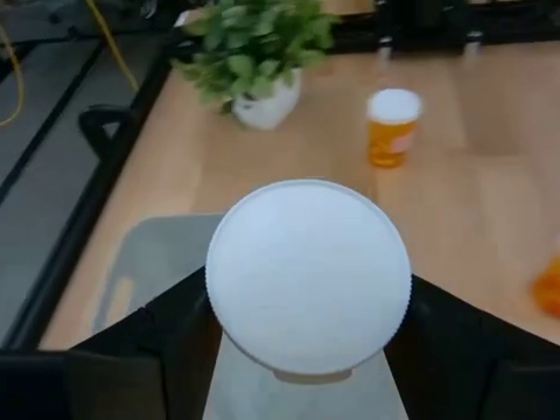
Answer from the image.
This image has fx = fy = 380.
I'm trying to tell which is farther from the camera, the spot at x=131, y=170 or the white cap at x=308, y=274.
spot at x=131, y=170
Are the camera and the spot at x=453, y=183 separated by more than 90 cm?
No.
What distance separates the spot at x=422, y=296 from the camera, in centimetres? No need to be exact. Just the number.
8
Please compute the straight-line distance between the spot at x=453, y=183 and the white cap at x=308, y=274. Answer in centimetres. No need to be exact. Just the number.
33
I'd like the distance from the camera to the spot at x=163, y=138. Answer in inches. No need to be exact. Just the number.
18
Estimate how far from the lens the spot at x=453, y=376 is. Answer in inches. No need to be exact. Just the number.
3
